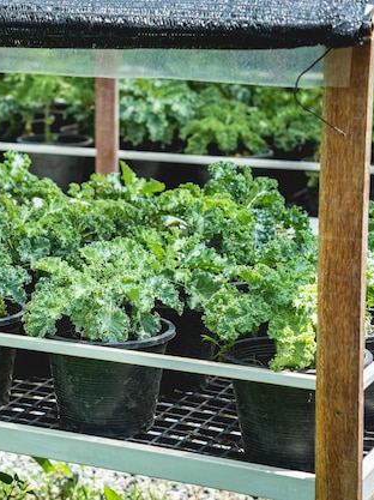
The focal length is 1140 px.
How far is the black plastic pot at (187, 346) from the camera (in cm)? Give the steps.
Edges: (186, 306), (187, 392)
True size ≈ 27.9 cm
Apparent size = √((187 - 186)² + (392 - 306)²) = 86 px
Distance = focal length × true size / apparent size = 1140 × 27.9 / 86 = 369.8 cm
